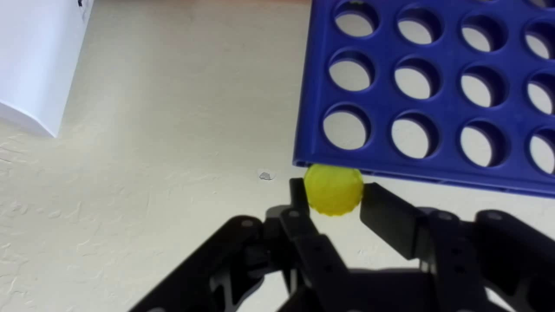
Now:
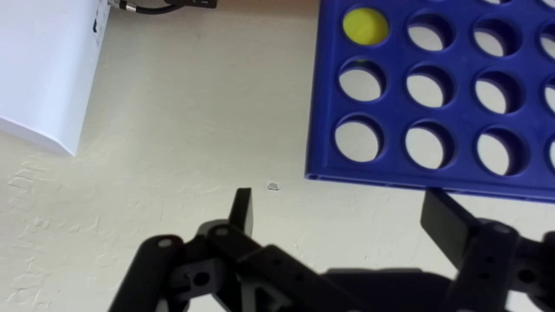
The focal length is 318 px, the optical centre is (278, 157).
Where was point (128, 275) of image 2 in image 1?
on the gripper
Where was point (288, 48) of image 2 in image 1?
[285, 34]
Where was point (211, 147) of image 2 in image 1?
[202, 133]
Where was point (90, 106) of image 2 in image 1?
[75, 87]
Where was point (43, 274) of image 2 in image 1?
[20, 261]
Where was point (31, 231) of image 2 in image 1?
[8, 215]
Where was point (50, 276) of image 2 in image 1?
[27, 263]
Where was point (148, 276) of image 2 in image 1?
on the gripper
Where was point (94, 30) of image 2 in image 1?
[80, 4]
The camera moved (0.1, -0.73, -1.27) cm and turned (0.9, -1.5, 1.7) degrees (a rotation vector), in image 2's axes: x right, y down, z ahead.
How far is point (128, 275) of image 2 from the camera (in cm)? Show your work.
Match in image 1: it moves with the camera, so can't triangulate
Estimated depth ≈ 9.1 cm
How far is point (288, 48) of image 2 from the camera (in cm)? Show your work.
Match in image 1: (285, 34)
Lens distortion: small
With the camera's turn undone = (285, 34) rotated by (-0.9, 1.5, -1.7) degrees = (290, 39)
Shift in y = 39 − 48 = -9 px, too small to triangulate
Estimated depth ≈ 41.9 cm
